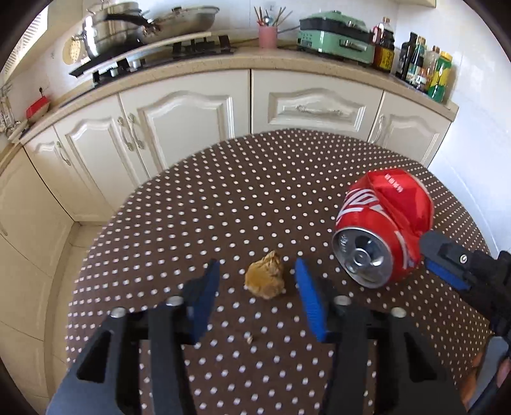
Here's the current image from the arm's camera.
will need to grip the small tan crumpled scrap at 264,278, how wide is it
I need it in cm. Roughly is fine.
3 centimetres.
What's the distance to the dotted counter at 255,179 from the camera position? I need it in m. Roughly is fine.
0.21 metres.
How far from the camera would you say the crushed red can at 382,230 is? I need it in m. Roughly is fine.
0.10 metres.
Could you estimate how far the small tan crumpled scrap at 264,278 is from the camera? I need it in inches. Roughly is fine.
5 inches.
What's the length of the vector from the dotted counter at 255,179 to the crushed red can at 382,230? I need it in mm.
137 millimetres.
